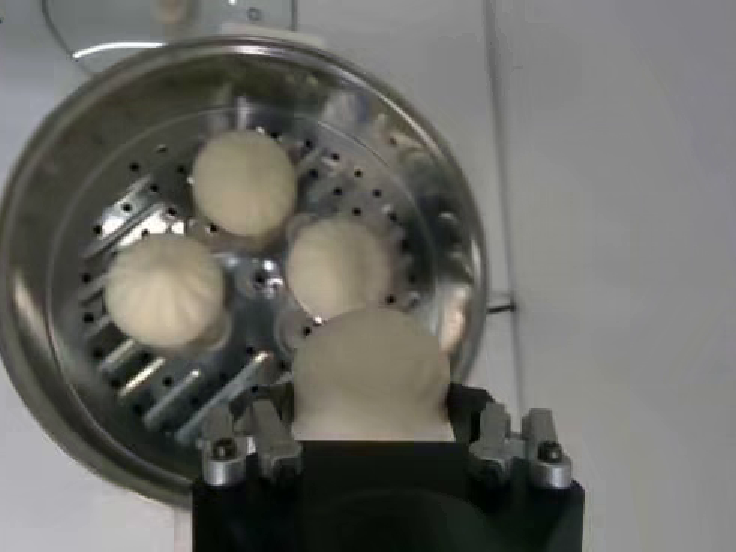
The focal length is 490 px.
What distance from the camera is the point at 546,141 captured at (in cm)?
56.5

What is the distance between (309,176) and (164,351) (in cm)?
17.3

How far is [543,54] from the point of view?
0.587 m

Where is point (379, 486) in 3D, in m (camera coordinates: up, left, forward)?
(-0.061, -0.003, 0.143)

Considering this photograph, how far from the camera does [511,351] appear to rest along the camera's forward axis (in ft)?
1.837

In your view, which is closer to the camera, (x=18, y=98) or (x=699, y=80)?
(x=699, y=80)

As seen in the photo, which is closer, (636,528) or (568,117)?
(636,528)

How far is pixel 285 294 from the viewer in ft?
1.195

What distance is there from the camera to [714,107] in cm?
41.0

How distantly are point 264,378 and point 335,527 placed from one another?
233mm

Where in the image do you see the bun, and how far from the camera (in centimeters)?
(369,377), 22.5 centimeters

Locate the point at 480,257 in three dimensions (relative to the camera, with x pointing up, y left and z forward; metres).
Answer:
(0.012, -0.074, 0.327)

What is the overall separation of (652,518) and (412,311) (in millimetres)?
252

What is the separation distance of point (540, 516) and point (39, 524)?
45.3 cm

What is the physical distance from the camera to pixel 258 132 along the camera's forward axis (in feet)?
1.184

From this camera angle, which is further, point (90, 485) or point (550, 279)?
point (550, 279)

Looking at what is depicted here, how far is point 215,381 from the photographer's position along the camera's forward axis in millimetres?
336

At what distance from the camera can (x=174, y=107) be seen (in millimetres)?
365
